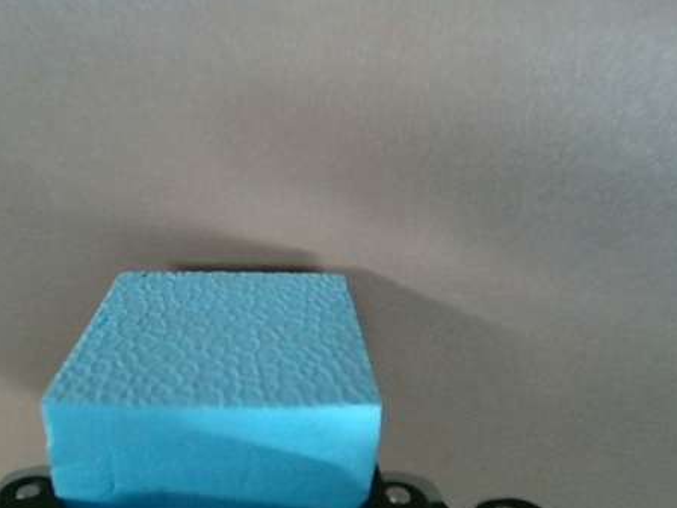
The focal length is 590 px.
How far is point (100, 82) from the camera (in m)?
0.16
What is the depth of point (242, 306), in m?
0.14
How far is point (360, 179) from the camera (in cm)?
15.8
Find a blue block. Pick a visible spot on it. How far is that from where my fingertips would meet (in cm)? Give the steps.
Where the fingertips would meet: pixel (227, 456), depth ~ 16.4 cm
Blue block: pixel (210, 410), depth ~ 10.1 cm
Ahead = object depth - fingertip depth = 10.1 - 16.4 = -6.3 cm
Right of the fingertips ~ 0.1 cm
Down from the fingertips ~ -3.2 cm
Distance = sqrt(ahead**2 + right**2 + down**2) = sqrt((-6.3)**2 + 0.1**2 + (-3.2)**2) = 7.1 cm
